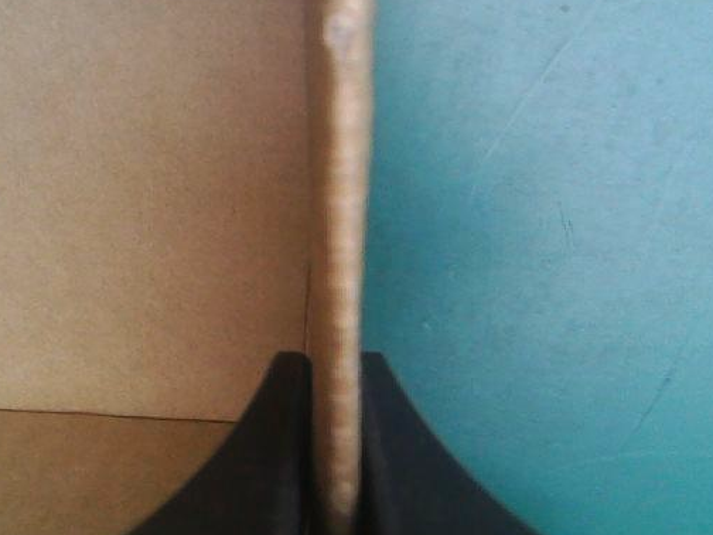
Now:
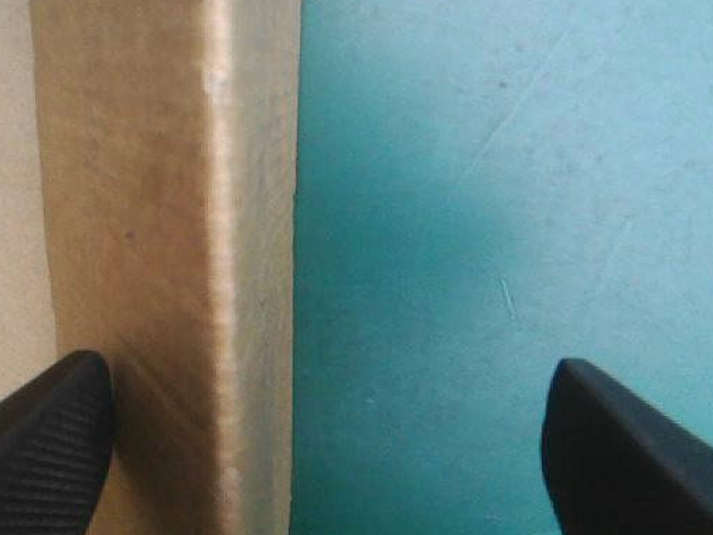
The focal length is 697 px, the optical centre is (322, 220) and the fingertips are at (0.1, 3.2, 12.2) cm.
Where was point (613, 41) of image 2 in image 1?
out of view
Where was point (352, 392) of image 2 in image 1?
[411, 317]
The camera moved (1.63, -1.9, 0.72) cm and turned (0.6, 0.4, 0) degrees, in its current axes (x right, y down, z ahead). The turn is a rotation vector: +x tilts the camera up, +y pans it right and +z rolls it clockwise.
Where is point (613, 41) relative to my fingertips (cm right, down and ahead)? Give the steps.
Same point in image 1: out of view, so can't triangulate
Estimated depth ≈ 17.3 cm
Right of the camera = (x - centre x) * depth / focal length = (613 - 322) * 17.3 / 697 = 7.2 cm
Down from the camera = (y - centre y) * depth / focal length = (41 - 220) * 17.3 / 697 = -4.4 cm
From the fingertips = (right, down, depth) - fingertips = (7.2, -4.4, 17.3) - (0.1, 3.2, 12.2) = (7.1, -7.6, 5.1) cm
Would closing now pinch that exact spot? no
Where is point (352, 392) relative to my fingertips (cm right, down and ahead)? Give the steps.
Same point in image 1: (411, 317)
Lens distortion: small
Without the rotation = (411, 317) rotated by (-0.6, -0.4, 0) degrees = (406, 324)
Disparity in y = 324 - 392 = -68 px
Pixels from centre = 324 - 220 = 104 px
Depth = (focal length * move down - pixels from centre * move ahead) / disparity = (697 * (-1.9) - 104 * 0.72) / (-68) = (-1324.3 - 74.88) / (-68) = -1399.18 / (-68) = 20.6 cm
Right of the camera = (x - centre x) * depth / focal length = (352 - 322) * 20.6 / 697 = 0.9 cm
Down from the camera = (y - centre y) * depth / focal length = (392 - 220) * 20.6 / 697 = 5.1 cm
From the fingertips = (right, down, depth) - fingertips = (0.9, 5.1, 20.6) - (0.1, 3.2, 12.2) = (0.8, 1.9, 8.4) cm
Would closing now pinch that exact spot? no
